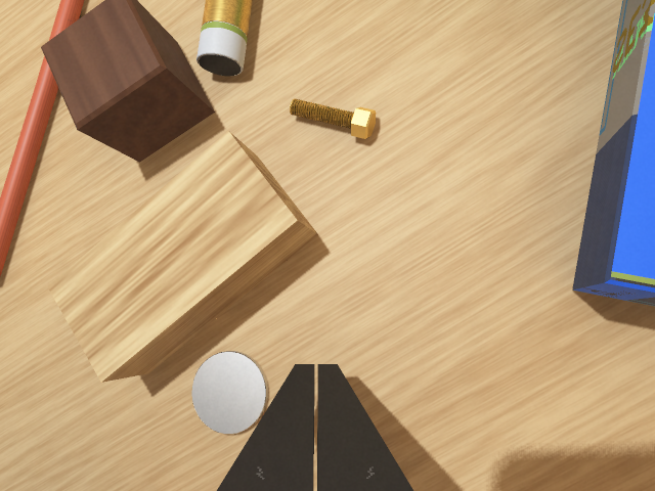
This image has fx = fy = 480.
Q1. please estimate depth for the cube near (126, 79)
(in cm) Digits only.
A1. 12.9

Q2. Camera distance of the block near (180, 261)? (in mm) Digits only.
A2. 127

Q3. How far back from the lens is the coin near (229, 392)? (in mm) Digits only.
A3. 139

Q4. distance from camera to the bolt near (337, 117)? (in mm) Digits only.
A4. 140

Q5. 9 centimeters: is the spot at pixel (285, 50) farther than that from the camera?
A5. yes

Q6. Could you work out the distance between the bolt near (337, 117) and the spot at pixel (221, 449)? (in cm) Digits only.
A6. 10.2

